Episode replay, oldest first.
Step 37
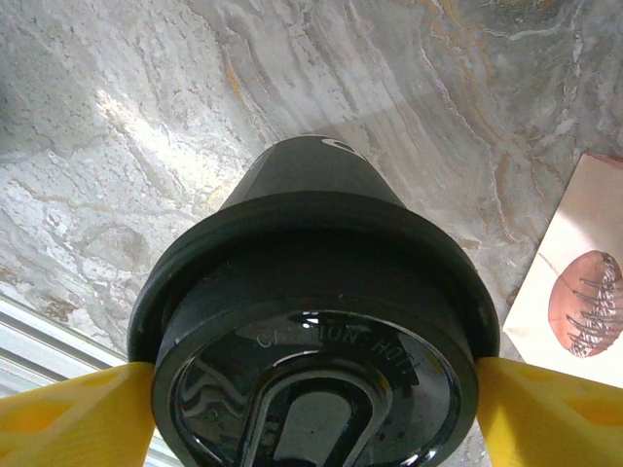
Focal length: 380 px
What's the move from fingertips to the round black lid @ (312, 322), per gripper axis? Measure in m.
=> 0.001 m to the left / 0.027 m up / 0.012 m back
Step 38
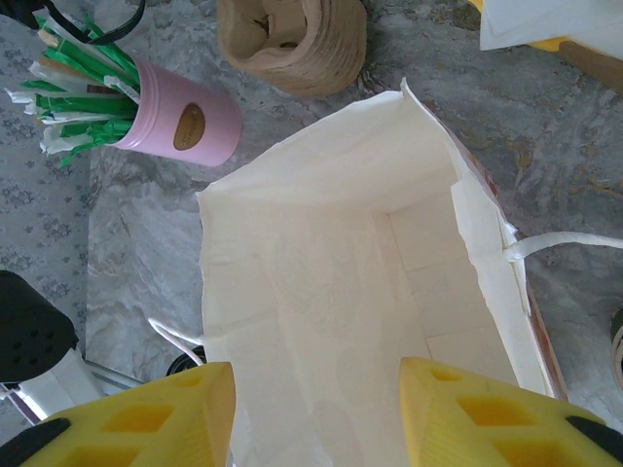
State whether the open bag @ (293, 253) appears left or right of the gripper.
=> left
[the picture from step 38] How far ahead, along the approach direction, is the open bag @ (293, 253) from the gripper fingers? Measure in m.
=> 0.154 m
